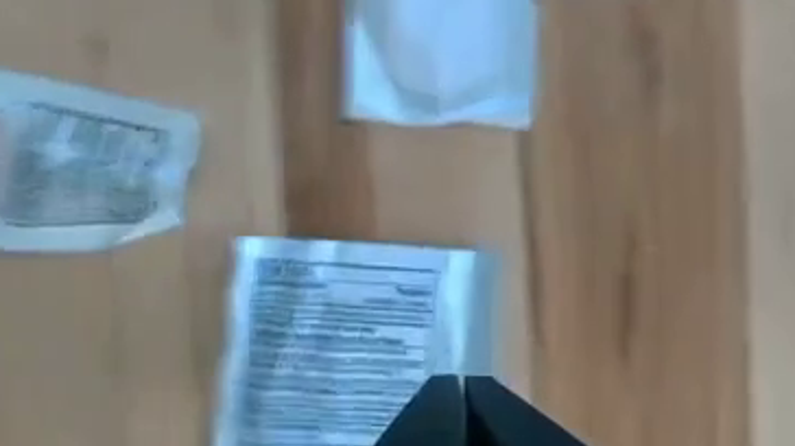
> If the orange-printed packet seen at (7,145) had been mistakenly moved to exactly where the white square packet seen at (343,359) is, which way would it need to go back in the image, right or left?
left
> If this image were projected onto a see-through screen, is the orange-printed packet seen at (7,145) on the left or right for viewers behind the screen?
right
